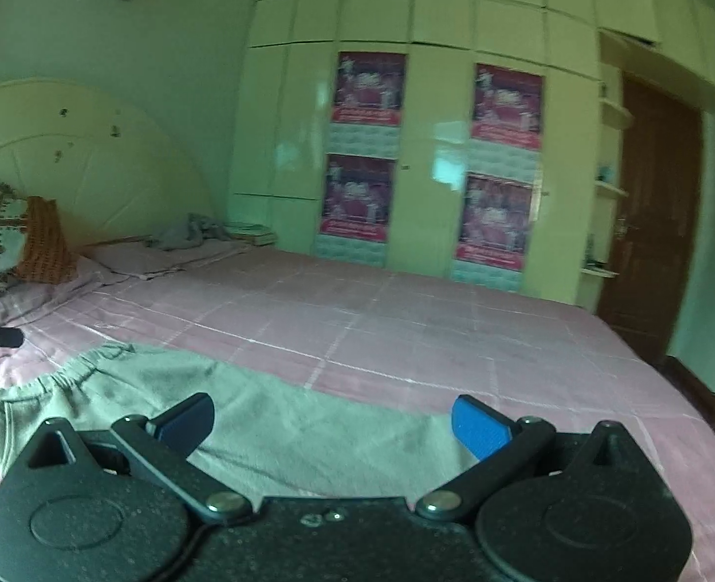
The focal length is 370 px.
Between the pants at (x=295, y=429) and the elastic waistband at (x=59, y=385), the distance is 0.38 metres.
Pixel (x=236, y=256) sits 1.48 metres from the camera.
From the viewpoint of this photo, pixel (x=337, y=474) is 0.37 metres away.
